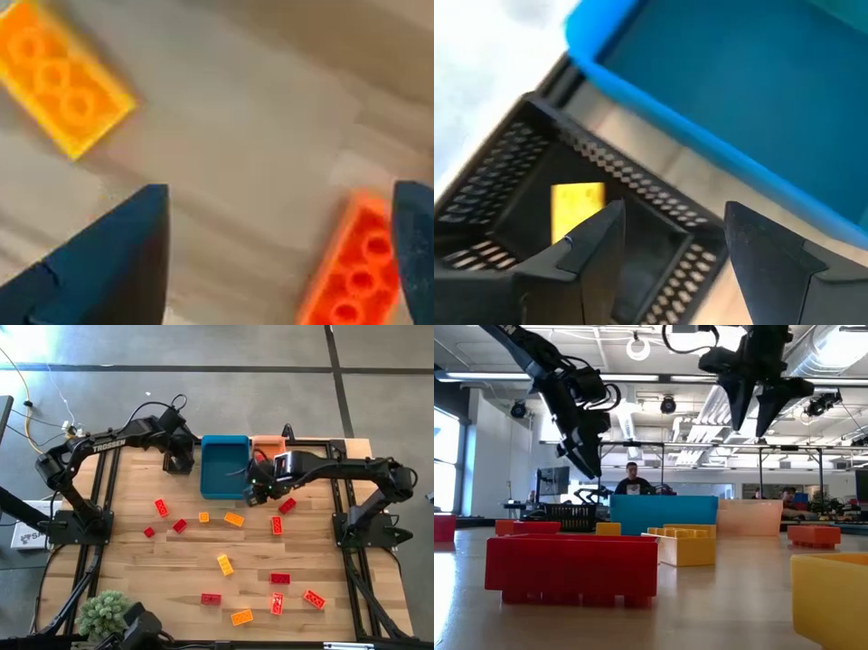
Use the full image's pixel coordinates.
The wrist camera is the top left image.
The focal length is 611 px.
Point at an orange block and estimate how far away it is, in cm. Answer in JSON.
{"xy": [355, 275], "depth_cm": 25.5}
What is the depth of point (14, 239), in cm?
28.6
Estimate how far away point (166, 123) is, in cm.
27.5
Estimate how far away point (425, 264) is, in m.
0.09
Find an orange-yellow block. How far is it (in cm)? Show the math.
Location: (53, 75)
Endpoints: (19, 106), (86, 43)
Size in pixels = √((86 − 19)² + (106 − 43)²) = 92 px
Physical size ≈ 3.9 cm
Depth = focal length × physical size ÷ size in pixels = 611 × 3.9 ÷ 92 = 25.9 cm
